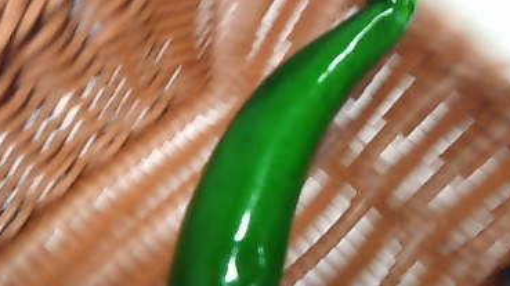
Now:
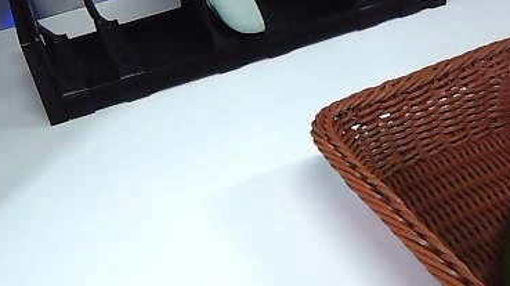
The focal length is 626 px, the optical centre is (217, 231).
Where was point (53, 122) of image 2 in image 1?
out of view
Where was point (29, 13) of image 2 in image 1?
out of view
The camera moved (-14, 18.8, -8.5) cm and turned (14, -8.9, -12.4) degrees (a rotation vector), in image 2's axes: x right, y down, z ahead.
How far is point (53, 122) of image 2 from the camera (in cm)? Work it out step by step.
Match in image 1: out of view, so can't triangulate
Estimated depth ≈ 56.0 cm
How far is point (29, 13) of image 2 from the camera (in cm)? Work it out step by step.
Match in image 1: out of view, so can't triangulate
Estimated depth ≈ 55.3 cm
